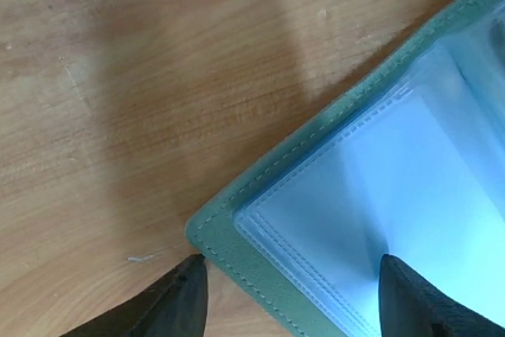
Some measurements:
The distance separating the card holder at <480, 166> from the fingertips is 6.0 cm.
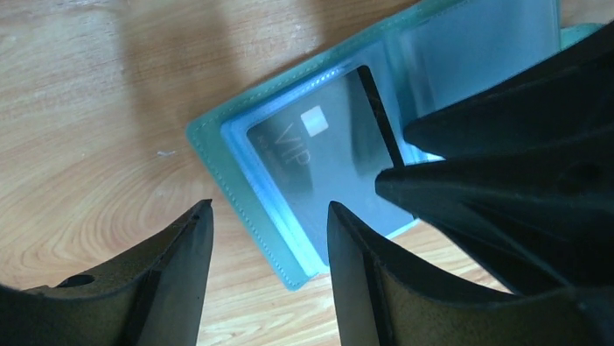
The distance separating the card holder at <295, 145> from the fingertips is 2.9 cm.
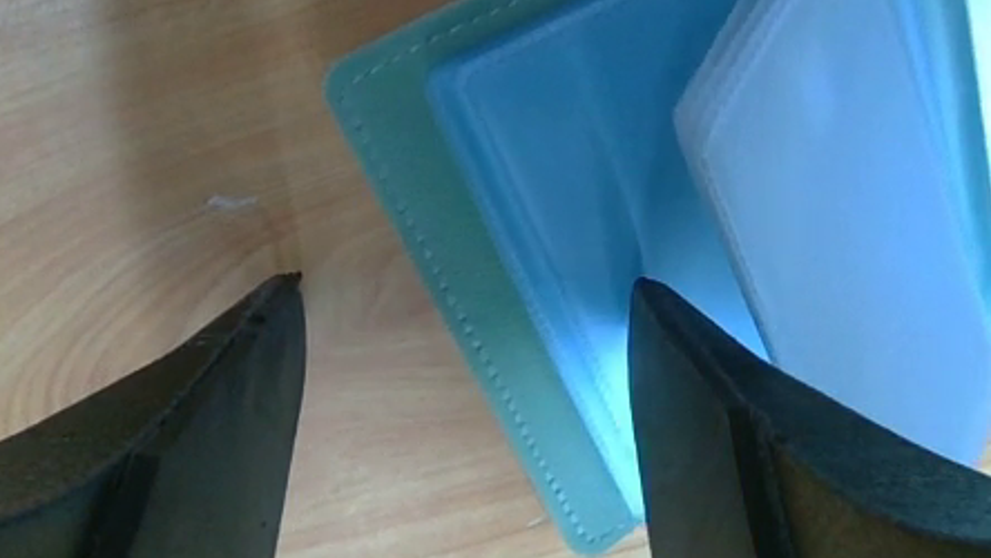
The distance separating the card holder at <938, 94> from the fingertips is 8.0 cm.
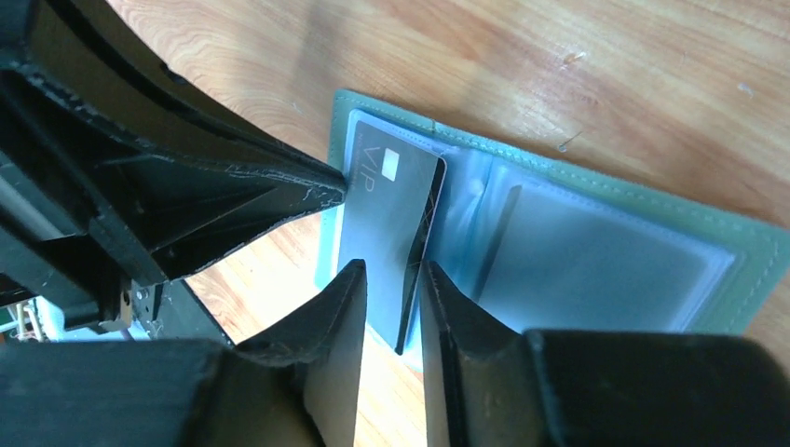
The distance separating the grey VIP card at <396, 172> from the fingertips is 3.9 cm.
